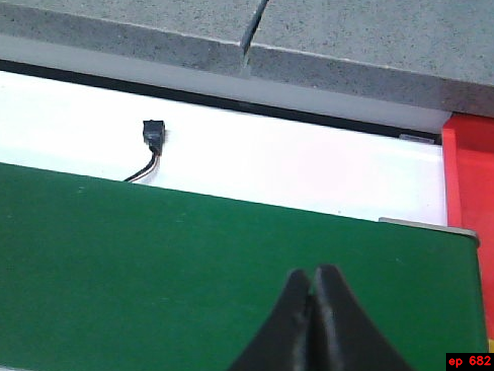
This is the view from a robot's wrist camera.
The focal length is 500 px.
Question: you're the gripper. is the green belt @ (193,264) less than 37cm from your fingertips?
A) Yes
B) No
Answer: A)

